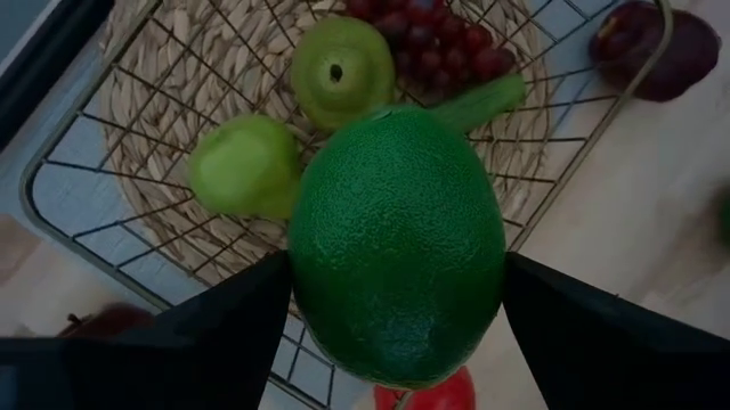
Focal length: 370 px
If someone denied that the green lime is farther from the camera than the pear, would they be wrong or right?
Answer: right
In the camera image, which one lacks the other on its left side: the green fruit at x=242, y=165 or the green lime?
Answer: the green fruit
If the green fruit at x=242, y=165 were slid straight toward the green lime, would it move right or left across the image?
Answer: right
In a depth image where larger numbers mean farther from the camera, which would have the larger value, the green lime or the pear?
Answer: the pear
